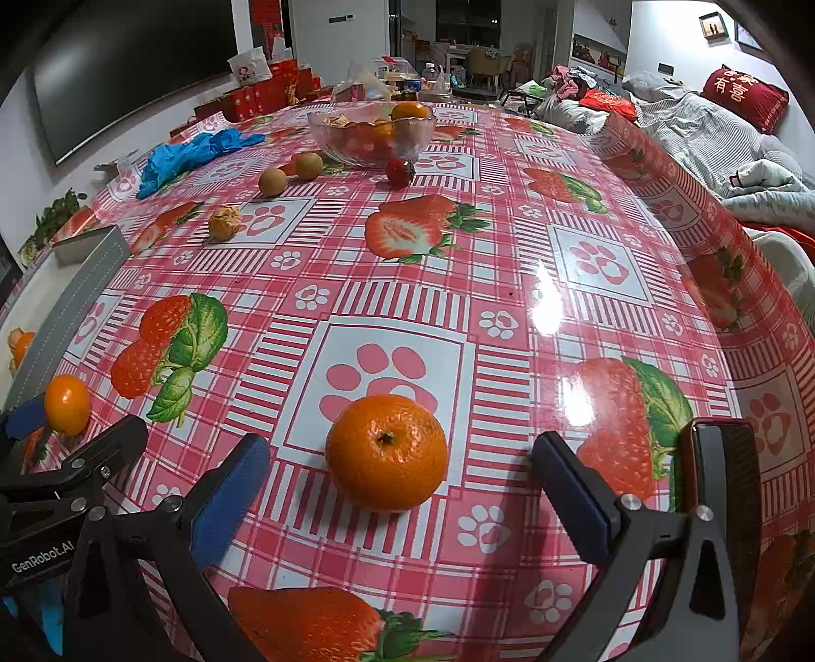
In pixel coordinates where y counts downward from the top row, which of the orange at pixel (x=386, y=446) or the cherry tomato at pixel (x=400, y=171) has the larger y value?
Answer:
the orange
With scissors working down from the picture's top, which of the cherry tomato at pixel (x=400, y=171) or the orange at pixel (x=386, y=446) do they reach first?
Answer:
the cherry tomato
